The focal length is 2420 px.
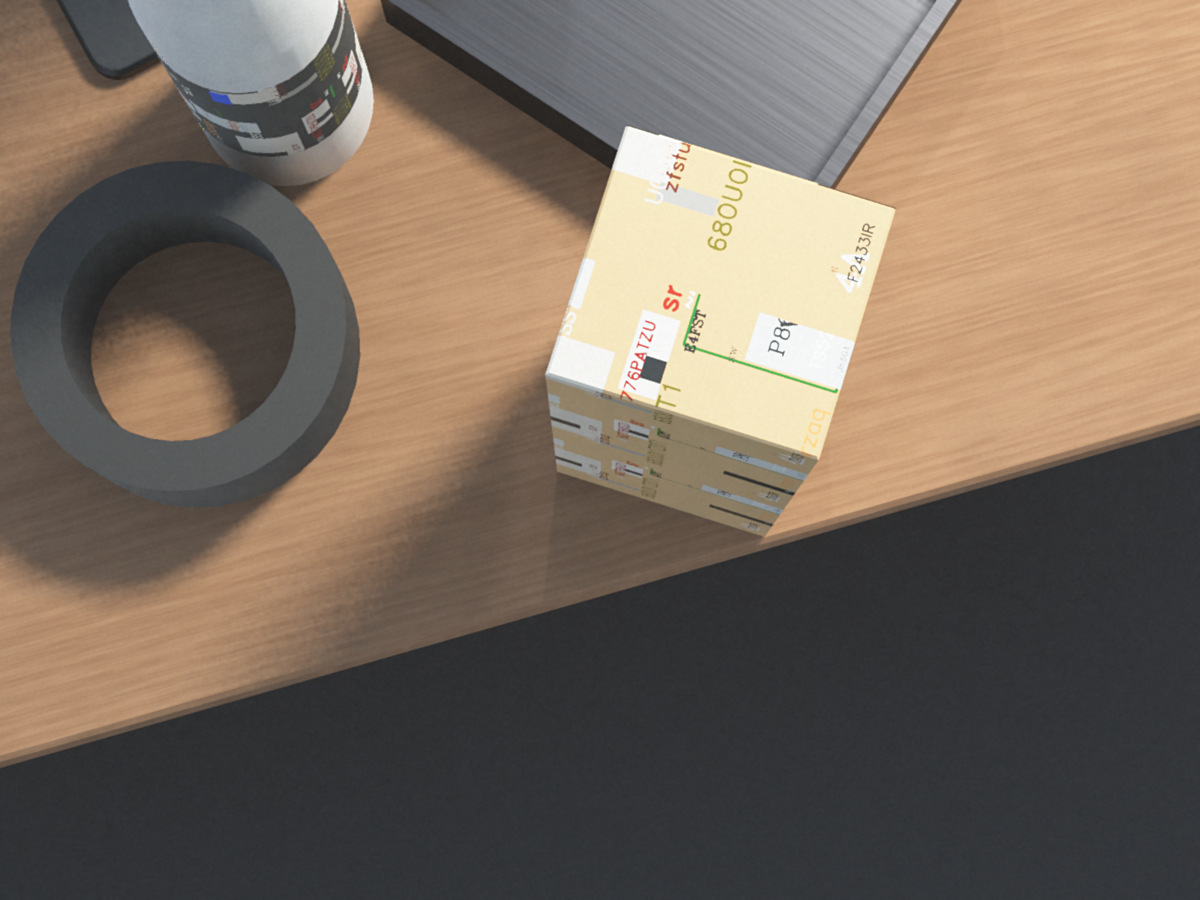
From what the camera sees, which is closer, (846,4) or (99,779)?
(846,4)

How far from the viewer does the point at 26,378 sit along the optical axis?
2.555 ft

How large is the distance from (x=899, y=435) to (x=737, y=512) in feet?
0.258

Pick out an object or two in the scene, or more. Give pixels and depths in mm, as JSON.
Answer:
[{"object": "box", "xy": [710, 330], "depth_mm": 626}]

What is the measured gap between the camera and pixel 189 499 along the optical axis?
2.620 ft

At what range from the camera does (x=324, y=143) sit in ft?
2.632

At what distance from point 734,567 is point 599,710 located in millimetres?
134

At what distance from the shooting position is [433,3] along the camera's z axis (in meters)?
0.842

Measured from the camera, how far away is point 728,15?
0.842m

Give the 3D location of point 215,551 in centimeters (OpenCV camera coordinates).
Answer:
(-13.0, 3.4, 82.0)

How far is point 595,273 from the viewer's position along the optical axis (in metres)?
0.628

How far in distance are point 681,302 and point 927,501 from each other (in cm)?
24.3

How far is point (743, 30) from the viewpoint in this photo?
84.1cm

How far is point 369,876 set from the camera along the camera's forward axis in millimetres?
1623

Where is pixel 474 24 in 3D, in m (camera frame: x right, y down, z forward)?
(-0.044, -0.148, 0.841)

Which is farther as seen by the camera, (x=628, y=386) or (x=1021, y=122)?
(x=1021, y=122)

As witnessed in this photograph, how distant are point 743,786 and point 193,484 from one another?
2.995ft
